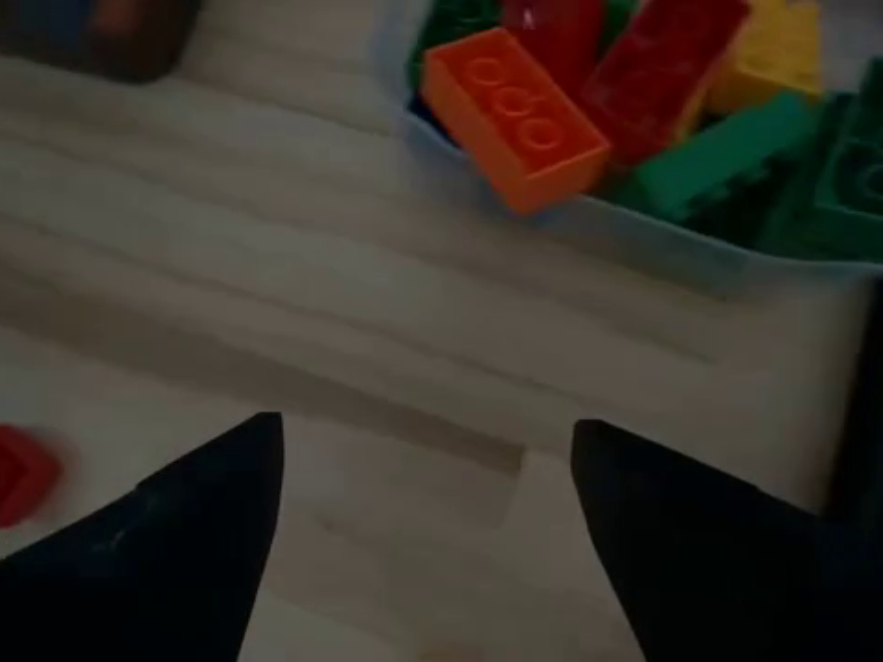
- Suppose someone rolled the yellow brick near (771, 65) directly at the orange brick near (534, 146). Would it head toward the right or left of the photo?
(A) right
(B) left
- (B) left
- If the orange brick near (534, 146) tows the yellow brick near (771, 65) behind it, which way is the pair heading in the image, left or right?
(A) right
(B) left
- (B) left
